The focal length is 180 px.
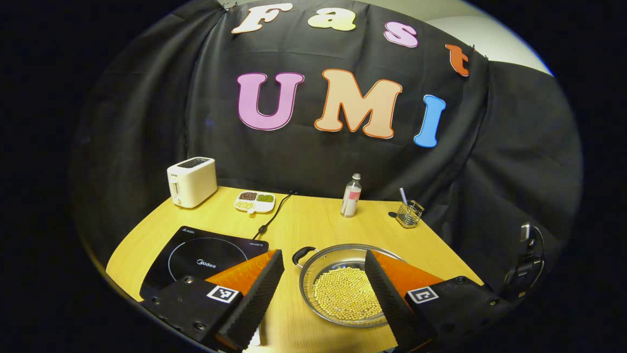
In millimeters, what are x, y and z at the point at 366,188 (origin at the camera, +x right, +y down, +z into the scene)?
(257, 64, 809)

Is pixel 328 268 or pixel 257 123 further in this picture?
pixel 257 123

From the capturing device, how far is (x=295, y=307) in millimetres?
272

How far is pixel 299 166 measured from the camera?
0.776 meters

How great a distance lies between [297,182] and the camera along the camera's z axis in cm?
80.8

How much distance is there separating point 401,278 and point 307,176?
71.2 centimetres

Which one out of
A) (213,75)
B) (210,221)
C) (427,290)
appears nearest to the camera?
(427,290)

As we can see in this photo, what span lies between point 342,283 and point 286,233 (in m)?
0.266

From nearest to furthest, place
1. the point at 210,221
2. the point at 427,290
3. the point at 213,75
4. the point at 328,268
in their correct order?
the point at 427,290, the point at 328,268, the point at 210,221, the point at 213,75

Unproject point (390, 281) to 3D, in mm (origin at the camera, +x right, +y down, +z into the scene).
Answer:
(52, 82, 91)

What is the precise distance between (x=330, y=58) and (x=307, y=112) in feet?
0.960

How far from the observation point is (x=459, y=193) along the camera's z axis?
0.713 metres

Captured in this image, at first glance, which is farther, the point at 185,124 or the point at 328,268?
the point at 185,124

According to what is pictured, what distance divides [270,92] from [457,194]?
1135 mm

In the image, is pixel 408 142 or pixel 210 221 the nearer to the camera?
pixel 210 221

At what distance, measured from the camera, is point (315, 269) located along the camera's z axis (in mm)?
346

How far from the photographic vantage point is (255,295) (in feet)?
0.255

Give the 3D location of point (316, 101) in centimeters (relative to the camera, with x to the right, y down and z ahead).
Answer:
(0.7, -34.7, 65.3)

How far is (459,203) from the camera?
0.709m

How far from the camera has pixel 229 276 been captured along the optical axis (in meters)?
0.094

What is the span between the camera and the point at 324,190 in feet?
2.699

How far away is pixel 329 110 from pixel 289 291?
0.706 m

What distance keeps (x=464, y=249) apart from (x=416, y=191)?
513 millimetres
